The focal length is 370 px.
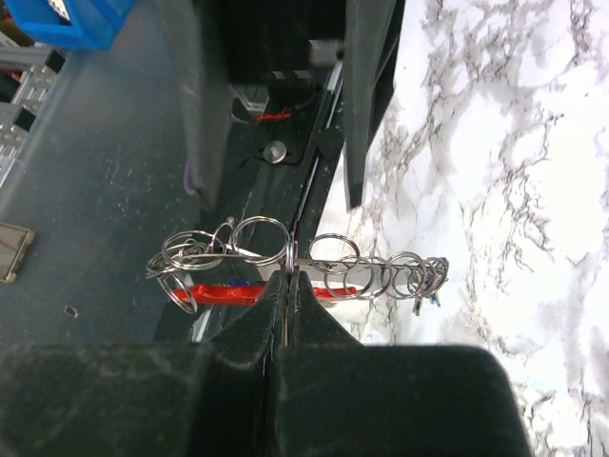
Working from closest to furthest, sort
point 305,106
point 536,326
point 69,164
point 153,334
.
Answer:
1. point 536,326
2. point 153,334
3. point 305,106
4. point 69,164

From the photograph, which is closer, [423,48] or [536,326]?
[536,326]

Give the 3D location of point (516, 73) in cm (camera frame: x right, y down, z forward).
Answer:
(23.3, -17.4, 41.1)

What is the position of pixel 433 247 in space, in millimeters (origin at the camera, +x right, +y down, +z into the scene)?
(128, 17, 379)

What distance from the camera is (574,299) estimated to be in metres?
0.330

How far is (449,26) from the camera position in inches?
17.92

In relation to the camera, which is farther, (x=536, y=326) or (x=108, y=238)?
(x=108, y=238)

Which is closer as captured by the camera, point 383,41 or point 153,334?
point 383,41

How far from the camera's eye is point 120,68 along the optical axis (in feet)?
1.984

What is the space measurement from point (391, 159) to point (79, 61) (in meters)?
0.579

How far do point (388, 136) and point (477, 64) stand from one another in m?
0.133

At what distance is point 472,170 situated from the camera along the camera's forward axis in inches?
15.43

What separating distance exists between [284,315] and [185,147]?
18.19 inches

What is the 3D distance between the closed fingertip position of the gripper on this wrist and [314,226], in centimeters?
27.9

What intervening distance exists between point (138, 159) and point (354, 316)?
37.5 cm

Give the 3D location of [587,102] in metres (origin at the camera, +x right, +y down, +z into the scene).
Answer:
(0.289, -0.132, 0.380)

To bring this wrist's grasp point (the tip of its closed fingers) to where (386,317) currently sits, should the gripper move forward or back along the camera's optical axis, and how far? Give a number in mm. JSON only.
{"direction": "forward", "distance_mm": 222}

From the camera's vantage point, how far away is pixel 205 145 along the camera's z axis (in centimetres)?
12.6

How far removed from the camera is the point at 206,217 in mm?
465

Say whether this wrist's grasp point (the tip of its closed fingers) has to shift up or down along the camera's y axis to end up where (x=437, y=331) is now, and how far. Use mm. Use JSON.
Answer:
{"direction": "down", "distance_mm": 77}

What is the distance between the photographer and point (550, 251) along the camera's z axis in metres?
0.347

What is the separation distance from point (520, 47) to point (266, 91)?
304 mm

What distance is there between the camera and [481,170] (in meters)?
0.389

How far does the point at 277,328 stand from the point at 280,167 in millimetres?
383

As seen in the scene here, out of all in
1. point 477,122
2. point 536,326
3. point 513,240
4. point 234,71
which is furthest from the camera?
point 477,122

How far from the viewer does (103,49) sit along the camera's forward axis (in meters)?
0.625

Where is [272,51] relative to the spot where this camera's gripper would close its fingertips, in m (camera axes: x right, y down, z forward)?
(-0.009, -0.099, 0.017)
